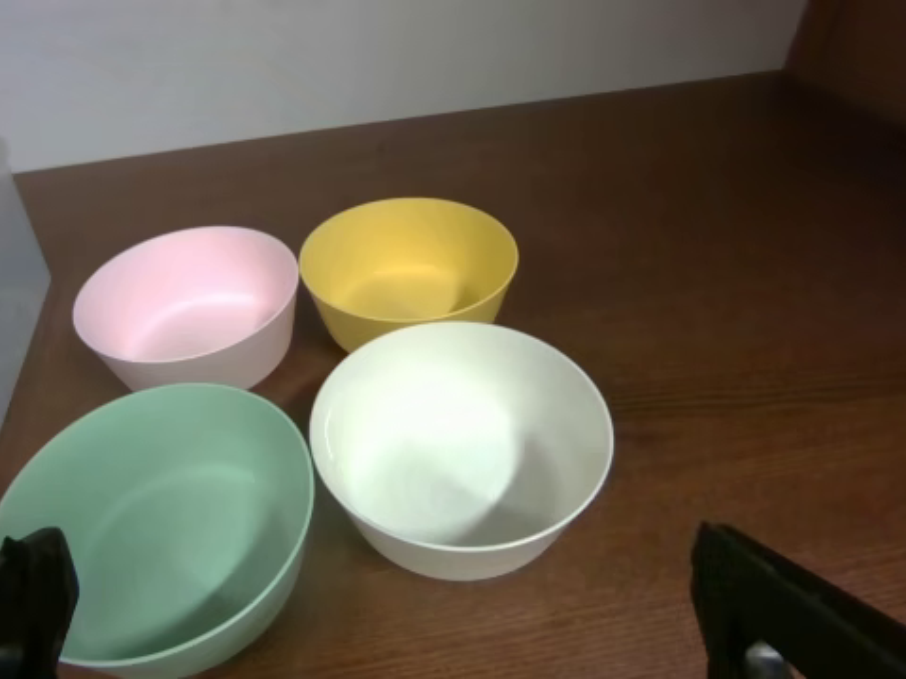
which direction does the pink cup at pixel x=182, y=314 need to be dragged to reach the container at pixel x=463, y=425, right or left?
right
Along the gripper's pointing axis, does a displacement of 50 cm bring the fingertips beyond the plane level with the pale yellow-green cup at pixel x=408, y=261? Reply YES or NO.
YES
From the camera's view, does the pale yellow-green cup at pixel x=408, y=261 sit to the right or to the left of the green bowl at pixel x=170, y=481?
right
Moving the container at pixel x=463, y=425 toward the pale yellow-green cup at pixel x=408, y=261: up or down, as seen in the picture?
up
